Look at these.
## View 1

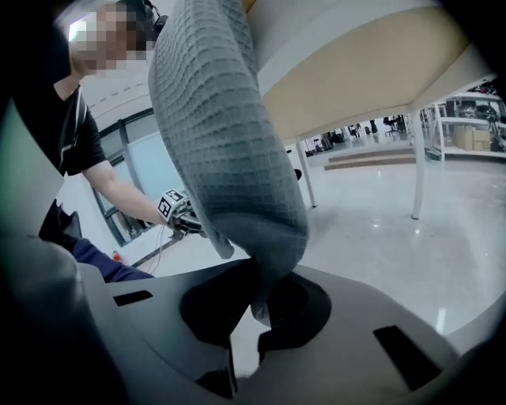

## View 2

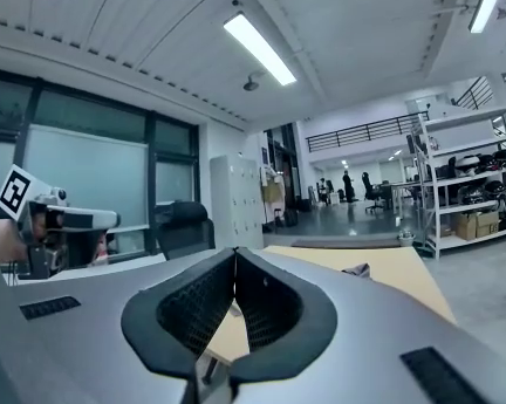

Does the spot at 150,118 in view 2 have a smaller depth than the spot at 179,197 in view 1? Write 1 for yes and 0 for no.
0

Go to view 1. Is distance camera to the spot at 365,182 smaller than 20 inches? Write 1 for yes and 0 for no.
0

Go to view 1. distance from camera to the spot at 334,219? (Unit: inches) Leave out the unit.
34.6

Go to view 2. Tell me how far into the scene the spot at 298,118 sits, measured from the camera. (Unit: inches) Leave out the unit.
126.7

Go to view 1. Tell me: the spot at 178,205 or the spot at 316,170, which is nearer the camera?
spot at 178,205

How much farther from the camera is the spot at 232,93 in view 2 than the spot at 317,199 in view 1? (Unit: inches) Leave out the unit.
48.1

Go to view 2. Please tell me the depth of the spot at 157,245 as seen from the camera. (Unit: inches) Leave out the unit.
95.3

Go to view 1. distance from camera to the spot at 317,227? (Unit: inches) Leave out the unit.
35.3

